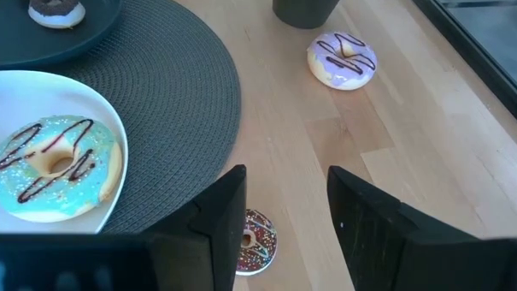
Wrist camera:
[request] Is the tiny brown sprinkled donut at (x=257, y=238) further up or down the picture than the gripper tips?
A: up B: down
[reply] B
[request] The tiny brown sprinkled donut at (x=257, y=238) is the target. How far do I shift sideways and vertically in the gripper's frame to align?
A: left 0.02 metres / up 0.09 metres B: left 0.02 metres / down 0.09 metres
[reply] B
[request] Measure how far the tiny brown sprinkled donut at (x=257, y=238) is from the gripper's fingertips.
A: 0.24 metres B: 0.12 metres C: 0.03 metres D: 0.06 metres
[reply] B
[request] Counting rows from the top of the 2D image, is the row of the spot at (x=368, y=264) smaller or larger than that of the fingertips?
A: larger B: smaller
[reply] A
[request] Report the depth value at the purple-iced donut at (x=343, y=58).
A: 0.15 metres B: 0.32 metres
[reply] B
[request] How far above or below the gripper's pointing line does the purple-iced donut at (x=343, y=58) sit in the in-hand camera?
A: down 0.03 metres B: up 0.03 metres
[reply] B
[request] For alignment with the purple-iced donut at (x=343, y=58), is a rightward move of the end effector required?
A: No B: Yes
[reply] B
